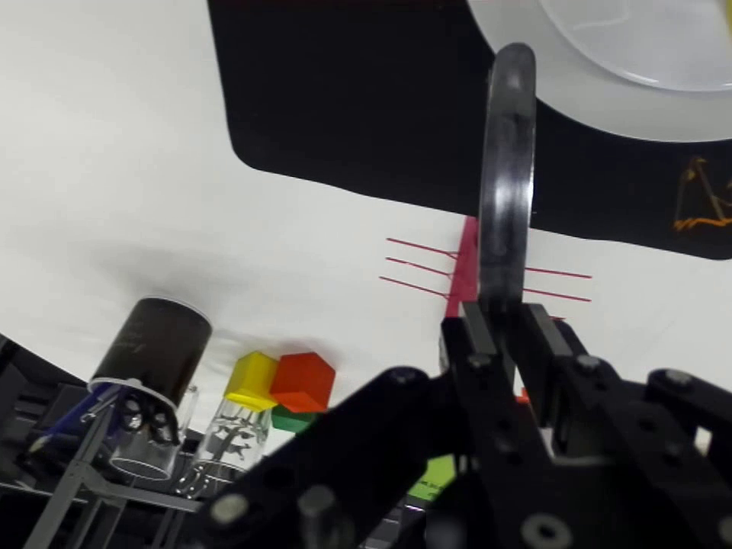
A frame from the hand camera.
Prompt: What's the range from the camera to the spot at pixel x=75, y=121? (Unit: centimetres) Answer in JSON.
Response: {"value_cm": 39.2}

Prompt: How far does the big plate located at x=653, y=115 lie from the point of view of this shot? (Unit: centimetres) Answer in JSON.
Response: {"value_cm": 26.1}

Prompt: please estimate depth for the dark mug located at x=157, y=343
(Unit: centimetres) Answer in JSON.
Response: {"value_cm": 54.5}

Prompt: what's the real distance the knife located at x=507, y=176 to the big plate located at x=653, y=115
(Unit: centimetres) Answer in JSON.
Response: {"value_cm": 15.9}

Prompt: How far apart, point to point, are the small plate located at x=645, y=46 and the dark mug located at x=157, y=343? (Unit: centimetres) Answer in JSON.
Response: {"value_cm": 49.3}

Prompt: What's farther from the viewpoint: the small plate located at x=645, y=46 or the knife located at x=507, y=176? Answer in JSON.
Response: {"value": "small plate"}

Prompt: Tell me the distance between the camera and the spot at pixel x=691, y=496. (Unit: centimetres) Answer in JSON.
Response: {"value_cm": 7.3}

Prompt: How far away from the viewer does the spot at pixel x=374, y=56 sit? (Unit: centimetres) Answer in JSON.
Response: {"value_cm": 29.6}

